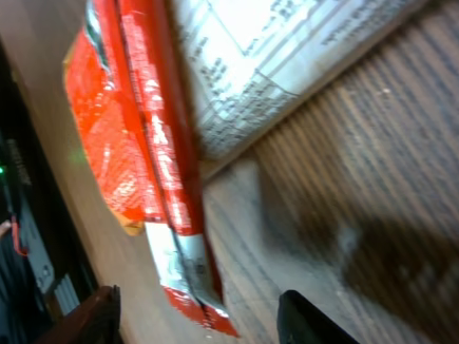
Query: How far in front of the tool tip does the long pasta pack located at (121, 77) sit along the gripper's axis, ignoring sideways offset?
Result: 0.024 metres from the fingertips.
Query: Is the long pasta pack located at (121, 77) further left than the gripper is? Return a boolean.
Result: True
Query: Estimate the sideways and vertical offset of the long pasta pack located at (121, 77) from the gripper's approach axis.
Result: Go 0.021 metres left and 0.058 metres up.
